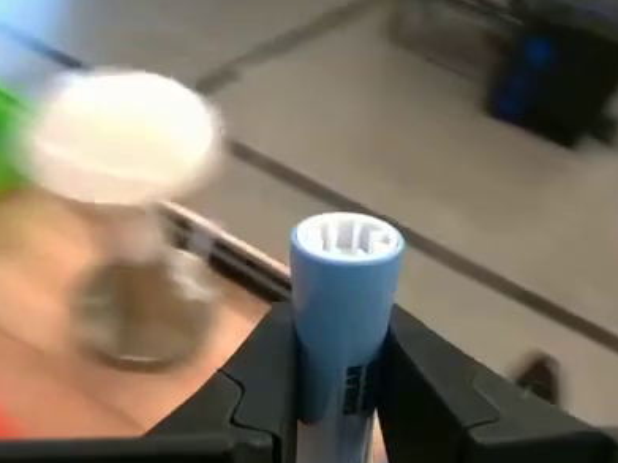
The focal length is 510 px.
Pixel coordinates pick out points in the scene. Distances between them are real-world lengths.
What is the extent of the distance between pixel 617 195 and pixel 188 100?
2281 millimetres

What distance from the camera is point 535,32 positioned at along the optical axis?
214.3 centimetres

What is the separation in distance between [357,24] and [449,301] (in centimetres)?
205.6

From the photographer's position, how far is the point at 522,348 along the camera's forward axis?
1.470 meters

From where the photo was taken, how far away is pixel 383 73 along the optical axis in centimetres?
262.3

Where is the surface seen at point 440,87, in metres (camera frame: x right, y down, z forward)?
(0.654, -0.718, 2.599)

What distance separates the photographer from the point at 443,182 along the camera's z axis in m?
2.005

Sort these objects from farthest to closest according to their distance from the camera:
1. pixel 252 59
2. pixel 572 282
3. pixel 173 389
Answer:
pixel 252 59 > pixel 572 282 > pixel 173 389

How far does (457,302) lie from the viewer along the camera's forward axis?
1.560 m

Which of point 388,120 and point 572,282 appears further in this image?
point 388,120

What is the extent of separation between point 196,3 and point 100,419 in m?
2.958

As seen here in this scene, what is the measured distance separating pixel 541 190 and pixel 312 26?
1579 mm

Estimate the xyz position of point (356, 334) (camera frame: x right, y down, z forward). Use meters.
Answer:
(0.008, 0.016, 0.083)

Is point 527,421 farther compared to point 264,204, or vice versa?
point 264,204

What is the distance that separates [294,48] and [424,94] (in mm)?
711

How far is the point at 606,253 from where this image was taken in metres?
1.836

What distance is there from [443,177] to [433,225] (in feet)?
0.996

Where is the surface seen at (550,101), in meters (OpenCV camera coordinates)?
(1.042, -0.558, 2.246)

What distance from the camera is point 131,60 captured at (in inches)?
91.08

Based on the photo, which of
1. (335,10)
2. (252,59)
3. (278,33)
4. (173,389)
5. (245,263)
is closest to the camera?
(173,389)

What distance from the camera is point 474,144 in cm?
224.7

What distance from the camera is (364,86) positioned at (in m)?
2.493

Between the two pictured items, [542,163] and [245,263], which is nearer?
[245,263]
